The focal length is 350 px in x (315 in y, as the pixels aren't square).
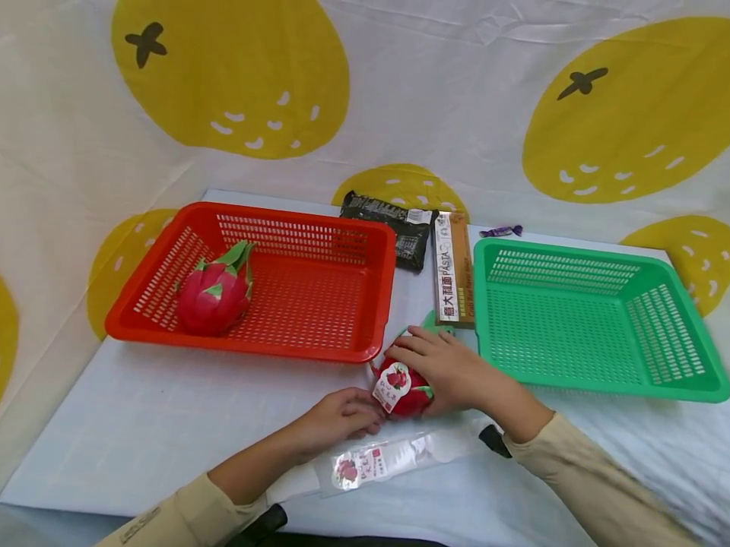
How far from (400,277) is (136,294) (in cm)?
40.7

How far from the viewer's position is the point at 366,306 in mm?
568

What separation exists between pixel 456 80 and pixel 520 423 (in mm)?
523

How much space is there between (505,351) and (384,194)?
415 millimetres

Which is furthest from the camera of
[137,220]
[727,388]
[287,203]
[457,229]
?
[287,203]

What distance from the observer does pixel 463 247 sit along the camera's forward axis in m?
0.664

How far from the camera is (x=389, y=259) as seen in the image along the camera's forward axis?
54.5 cm

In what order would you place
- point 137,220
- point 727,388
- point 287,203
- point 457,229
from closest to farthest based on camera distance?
point 727,388 → point 137,220 → point 457,229 → point 287,203

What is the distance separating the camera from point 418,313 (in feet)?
2.003

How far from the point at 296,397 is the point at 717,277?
792 mm

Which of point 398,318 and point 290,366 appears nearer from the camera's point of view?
point 290,366

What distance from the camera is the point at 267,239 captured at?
0.652m

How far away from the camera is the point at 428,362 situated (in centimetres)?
42.4

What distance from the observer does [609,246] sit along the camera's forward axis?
2.339ft

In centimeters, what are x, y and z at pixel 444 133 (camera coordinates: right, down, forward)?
(13.8, -26.8, 59.2)

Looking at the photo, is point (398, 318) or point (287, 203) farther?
point (287, 203)

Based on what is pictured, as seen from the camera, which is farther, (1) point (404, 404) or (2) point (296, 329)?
(2) point (296, 329)

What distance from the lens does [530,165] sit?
0.596m

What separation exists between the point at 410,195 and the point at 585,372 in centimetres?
48.2

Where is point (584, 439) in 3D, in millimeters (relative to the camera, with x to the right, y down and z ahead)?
(222, 189, 337)

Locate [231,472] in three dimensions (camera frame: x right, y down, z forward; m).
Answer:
(-0.132, 0.220, 0.368)

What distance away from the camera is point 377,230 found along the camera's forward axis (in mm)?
574

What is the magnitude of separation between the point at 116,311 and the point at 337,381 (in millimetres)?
302
